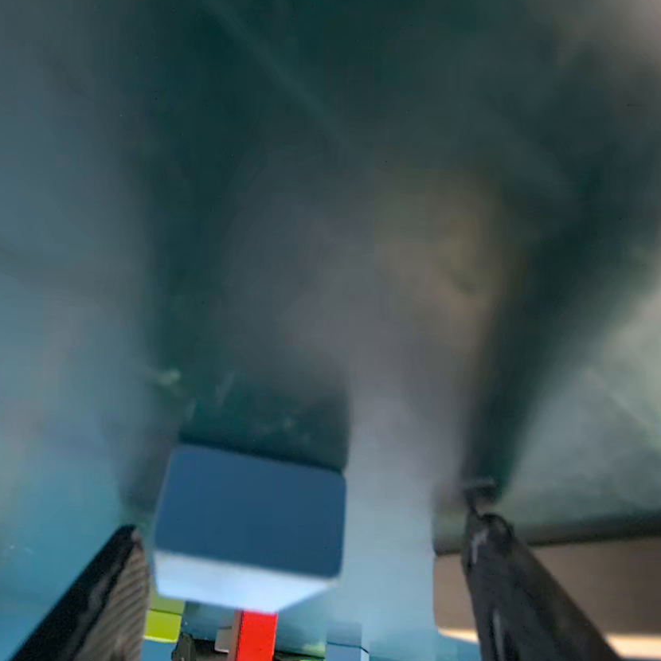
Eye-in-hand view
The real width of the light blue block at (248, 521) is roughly 2.9 centimeters.
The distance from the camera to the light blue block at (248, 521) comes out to 8.1 centimeters.
